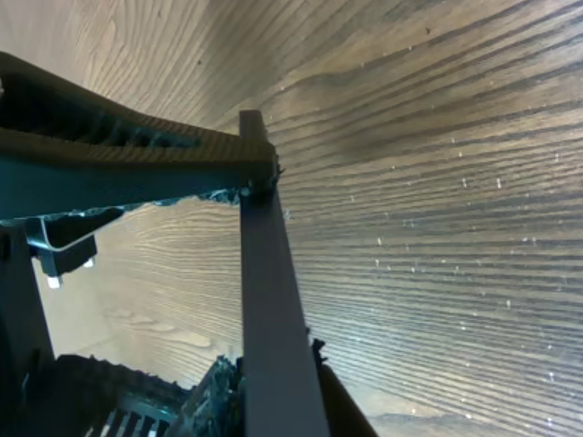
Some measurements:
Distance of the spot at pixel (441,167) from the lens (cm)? Around 17.2 cm.
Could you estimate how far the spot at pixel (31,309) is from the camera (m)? Around 0.143 m.
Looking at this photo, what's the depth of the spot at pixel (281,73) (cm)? Around 23.0 cm.
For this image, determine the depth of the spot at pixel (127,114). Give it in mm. Around 100 mm.
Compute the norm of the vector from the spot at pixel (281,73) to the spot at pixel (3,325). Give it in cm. Around 16.1 cm.
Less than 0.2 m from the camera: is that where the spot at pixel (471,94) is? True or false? True.
